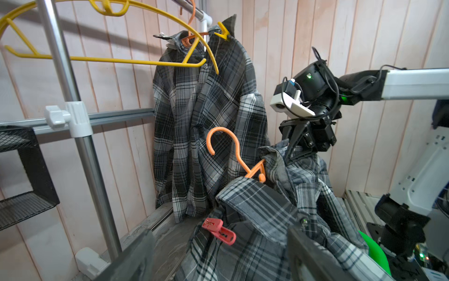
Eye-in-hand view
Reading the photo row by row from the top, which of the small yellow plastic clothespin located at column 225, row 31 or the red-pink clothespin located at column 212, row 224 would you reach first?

The small yellow plastic clothespin

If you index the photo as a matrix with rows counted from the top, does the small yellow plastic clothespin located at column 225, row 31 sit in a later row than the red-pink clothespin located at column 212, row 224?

No

